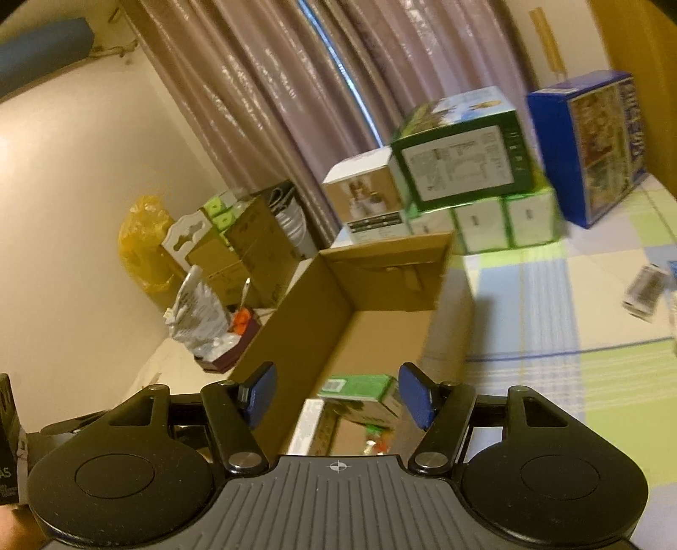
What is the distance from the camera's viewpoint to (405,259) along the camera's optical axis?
0.412m

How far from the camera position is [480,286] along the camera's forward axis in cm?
44.7

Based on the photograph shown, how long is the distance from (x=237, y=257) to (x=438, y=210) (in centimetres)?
90.2

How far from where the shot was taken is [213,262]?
4.013 feet

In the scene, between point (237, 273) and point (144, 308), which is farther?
point (144, 308)

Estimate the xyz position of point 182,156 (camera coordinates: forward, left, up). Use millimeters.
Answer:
(1724, 994, 874)

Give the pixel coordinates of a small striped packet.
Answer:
[643, 290]

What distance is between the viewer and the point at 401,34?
3.329 feet

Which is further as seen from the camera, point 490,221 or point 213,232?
point 213,232

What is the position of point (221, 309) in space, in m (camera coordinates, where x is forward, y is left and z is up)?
(1.201, 0.461, -0.068)

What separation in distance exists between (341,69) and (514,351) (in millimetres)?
1404

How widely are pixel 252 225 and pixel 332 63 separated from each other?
850mm

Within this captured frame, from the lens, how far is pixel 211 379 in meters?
1.091

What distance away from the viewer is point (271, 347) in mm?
394

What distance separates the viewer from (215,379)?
1.079 metres

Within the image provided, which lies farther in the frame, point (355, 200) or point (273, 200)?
point (273, 200)

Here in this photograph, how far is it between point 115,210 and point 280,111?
40.50 inches

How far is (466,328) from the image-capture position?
36.8cm
